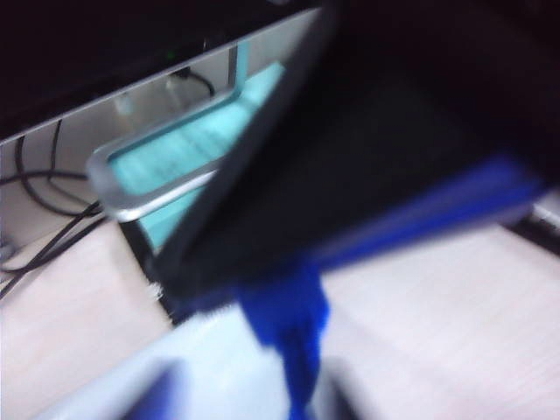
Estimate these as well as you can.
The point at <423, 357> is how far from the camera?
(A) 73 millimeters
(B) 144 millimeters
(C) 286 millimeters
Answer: (C) 286 millimeters
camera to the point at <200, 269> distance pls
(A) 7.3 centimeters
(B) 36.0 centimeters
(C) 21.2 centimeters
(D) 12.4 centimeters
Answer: (A) 7.3 centimeters
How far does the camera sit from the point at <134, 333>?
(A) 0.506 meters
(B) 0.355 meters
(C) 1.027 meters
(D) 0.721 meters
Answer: (B) 0.355 meters
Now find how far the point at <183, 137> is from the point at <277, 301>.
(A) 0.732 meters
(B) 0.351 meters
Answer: (B) 0.351 meters
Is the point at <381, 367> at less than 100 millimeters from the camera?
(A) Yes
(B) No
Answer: (B) No
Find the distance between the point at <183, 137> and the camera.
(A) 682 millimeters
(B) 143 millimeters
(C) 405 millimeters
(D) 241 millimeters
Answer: (C) 405 millimeters
